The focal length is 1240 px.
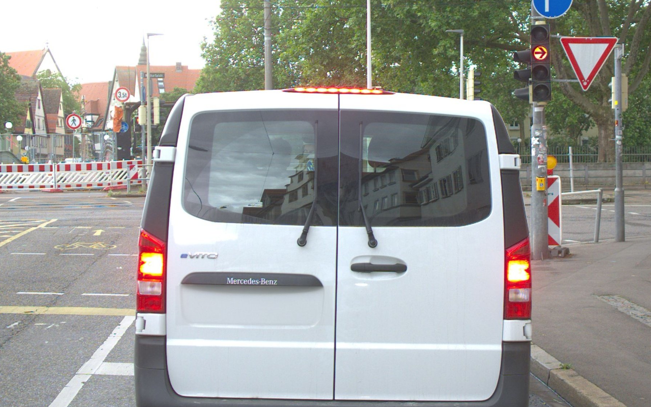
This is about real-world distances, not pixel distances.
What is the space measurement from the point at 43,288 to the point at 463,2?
29916mm

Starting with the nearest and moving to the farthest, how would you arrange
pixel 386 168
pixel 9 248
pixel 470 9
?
pixel 386 168 → pixel 9 248 → pixel 470 9

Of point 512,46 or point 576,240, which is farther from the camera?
point 512,46

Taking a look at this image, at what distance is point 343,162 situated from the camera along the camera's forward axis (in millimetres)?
5397

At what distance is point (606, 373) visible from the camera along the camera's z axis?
8.66 metres

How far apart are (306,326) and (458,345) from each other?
681mm

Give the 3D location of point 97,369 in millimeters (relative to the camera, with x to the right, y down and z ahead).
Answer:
(-1669, 1206, 9082)

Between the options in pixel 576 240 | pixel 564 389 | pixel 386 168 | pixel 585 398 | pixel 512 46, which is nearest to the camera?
pixel 386 168

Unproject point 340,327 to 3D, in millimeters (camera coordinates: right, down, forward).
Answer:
(66, 543, 5464)

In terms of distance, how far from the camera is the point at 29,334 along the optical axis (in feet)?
35.4

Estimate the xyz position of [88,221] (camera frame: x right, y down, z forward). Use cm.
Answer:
(-502, 37, 2626)

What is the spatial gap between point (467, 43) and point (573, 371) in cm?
4242

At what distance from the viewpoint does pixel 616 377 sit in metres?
8.53

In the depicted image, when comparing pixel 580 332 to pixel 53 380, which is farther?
pixel 580 332

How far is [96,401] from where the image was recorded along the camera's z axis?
804 cm

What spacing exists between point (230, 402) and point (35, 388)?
327 cm

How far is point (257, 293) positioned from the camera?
5.41 meters

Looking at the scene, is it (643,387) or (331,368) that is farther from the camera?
(643,387)

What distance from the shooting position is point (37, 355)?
9.71 metres

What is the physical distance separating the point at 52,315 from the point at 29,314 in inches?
8.6

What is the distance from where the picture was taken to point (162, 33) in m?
40.2

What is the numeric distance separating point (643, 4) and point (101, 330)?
4145 centimetres

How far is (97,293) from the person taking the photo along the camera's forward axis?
44.5 ft
